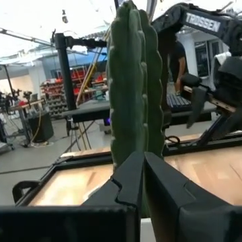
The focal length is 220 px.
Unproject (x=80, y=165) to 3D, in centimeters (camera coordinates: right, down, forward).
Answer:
(-14.5, 16.0, 77.7)

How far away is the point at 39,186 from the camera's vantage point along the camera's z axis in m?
0.671

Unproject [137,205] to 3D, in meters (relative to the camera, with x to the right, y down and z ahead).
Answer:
(0.005, 0.023, 0.060)

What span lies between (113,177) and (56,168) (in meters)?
0.758

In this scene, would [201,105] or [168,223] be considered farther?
[201,105]

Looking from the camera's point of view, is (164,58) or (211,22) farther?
(164,58)

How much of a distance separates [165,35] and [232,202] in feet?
1.433

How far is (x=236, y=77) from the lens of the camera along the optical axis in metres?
0.364

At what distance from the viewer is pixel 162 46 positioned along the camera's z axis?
23.41 inches

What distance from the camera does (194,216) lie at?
0.161 ft

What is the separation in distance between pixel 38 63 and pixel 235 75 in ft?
17.620

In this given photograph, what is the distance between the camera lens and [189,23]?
1.675 feet

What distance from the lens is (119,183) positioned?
0.234ft

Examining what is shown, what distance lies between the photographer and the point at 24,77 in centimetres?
513.4

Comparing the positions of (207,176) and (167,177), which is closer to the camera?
(167,177)

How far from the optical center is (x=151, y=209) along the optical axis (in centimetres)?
8.6
